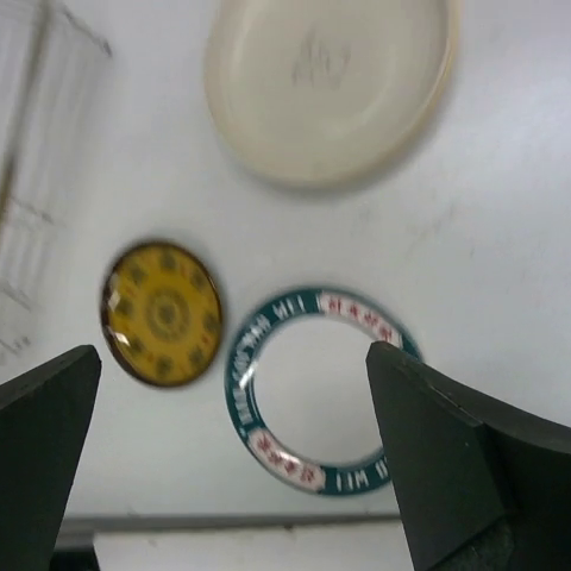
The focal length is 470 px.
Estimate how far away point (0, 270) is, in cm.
58.4
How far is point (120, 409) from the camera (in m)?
0.523
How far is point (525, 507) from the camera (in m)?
0.063
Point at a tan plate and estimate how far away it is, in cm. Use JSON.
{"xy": [159, 297], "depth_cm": 47.8}
